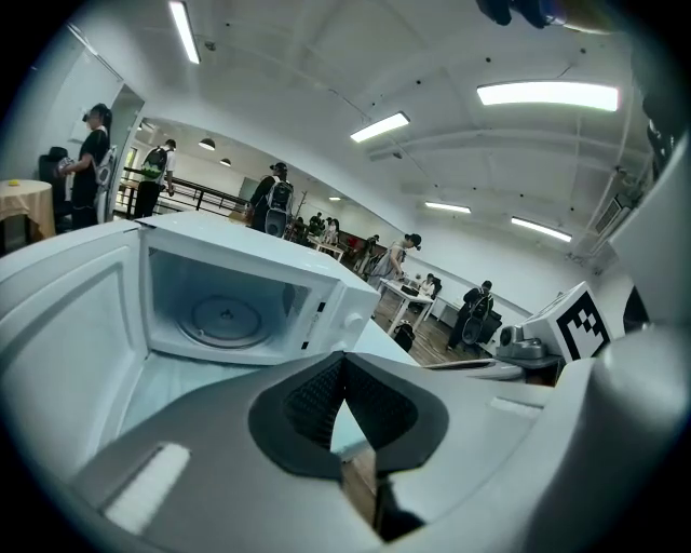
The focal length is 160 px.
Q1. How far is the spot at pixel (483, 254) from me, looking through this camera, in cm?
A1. 369.1 centimetres or so.

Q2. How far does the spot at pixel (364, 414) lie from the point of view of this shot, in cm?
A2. Maybe 7.7 centimetres.

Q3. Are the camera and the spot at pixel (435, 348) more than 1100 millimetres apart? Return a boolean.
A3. True

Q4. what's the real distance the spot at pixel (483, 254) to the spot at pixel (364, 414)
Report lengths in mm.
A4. I'd say 5292 millimetres.

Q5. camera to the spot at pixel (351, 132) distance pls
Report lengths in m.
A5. Around 2.998 metres.

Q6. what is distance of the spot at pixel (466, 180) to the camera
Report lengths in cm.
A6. The spot at pixel (466, 180) sits about 278.0 centimetres away.

